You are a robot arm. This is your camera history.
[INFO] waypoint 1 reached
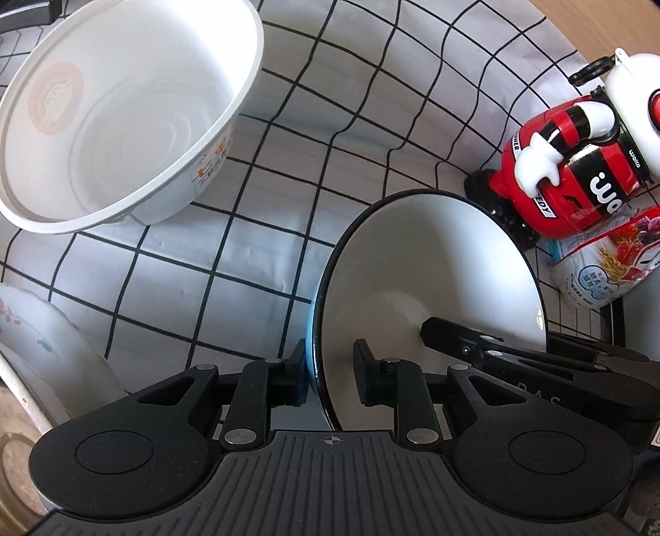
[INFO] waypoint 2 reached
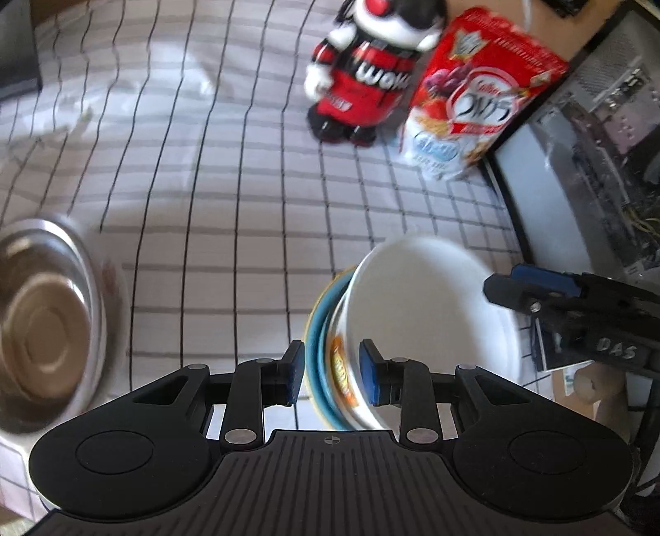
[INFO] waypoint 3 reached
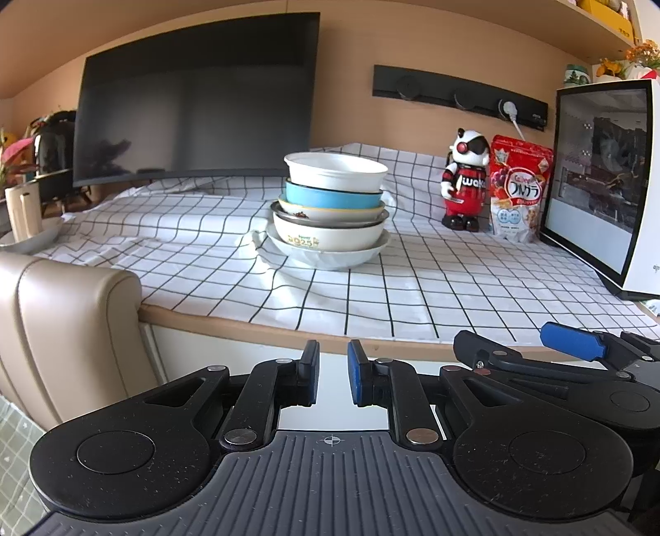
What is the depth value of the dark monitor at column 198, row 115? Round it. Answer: 63 cm
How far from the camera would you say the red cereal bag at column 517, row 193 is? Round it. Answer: 63 cm
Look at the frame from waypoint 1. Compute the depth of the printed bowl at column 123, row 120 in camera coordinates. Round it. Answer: 16 cm
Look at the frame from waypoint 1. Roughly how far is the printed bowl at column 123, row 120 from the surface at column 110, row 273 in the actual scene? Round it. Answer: 11 cm
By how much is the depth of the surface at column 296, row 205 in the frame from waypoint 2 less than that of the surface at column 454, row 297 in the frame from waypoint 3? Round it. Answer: 6 cm
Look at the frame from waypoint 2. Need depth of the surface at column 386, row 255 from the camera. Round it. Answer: 17 cm
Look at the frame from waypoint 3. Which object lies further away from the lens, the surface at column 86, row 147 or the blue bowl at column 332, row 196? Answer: the surface at column 86, row 147
